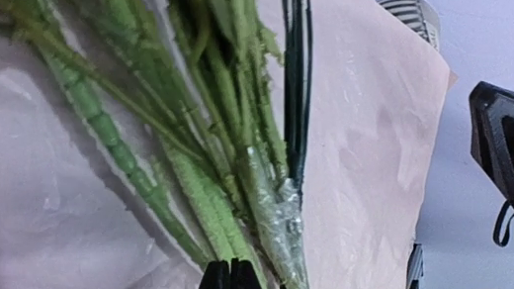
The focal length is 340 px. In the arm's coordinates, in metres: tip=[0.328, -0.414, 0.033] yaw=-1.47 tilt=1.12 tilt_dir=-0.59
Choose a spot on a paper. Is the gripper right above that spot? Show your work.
Paper: at (33, 256)
Going straight down, the gripper lands at: (185, 267)
Gap right in the image ≈ -0.052 m
Gap up in the image ≈ 0.005 m
Image right, in the arm's axes = (cos(yaw), sin(yaw)) = (cos(-1.47), sin(-1.47)) = (0.101, -0.995)
Image up, in the arm's axes = (-sin(yaw), cos(yaw)) = (0.995, 0.101)
Move = gap right * image right + gap up * image up = -0.052 * (0.101, -0.995) + 0.005 * (0.995, 0.101) = (0.000, 0.052) m
New position = tip + move = (0.328, -0.414) + (0.000, 0.052) = (0.328, -0.362) m
Distance to move = sqrt(0.000^2 + 0.052^2) = 0.052 m
Lined up (within 0.02 m)? 0.052 >= 0.02, so no
